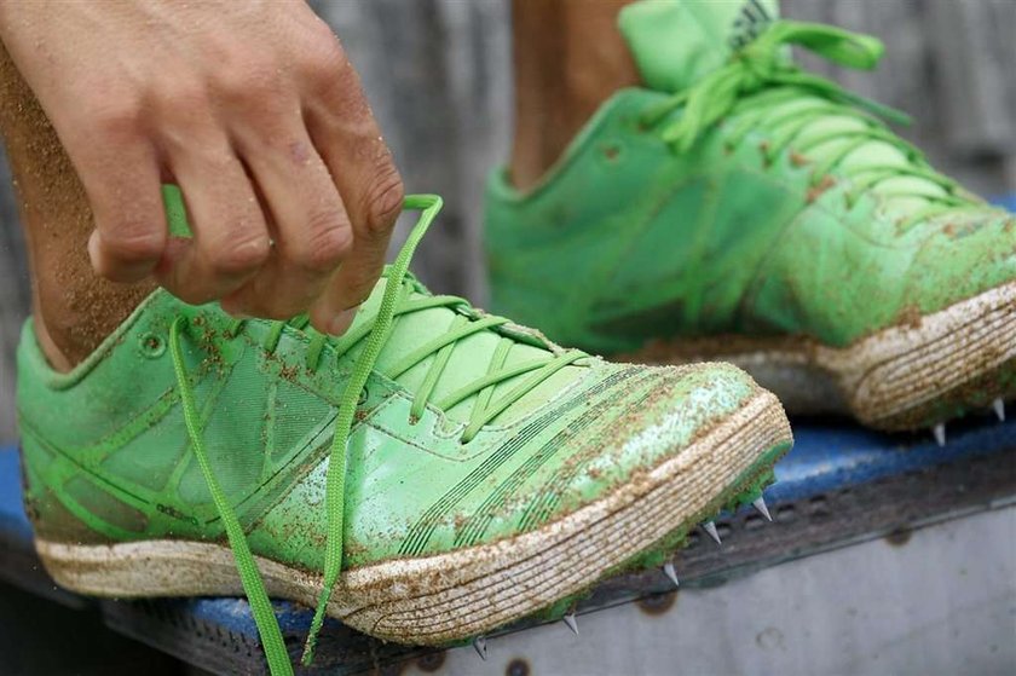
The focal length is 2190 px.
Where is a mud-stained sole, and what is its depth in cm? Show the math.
Location: (484, 567)
Opposite edges: (67, 585), (786, 446)
Span in the image = √((786 − 67)² + (585 − 446)²) = 732 px
Physical span ≈ 26.2 cm
Depth = focal length × physical span / span in the image = 2190 × 26.2 / 732 = 78.4 cm
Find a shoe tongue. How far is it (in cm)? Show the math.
Location: (460, 358)
Opposite edges: (356, 317), (556, 392)
Span in the image = √((556 − 356)² + (392 − 317)²) = 214 px
Physical span ≈ 8.3 cm
Depth = focal length × physical span / span in the image = 2190 × 8.3 / 214 = 84.9 cm
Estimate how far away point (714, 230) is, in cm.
107.0
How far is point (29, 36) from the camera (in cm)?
70.4
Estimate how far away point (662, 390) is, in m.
0.801
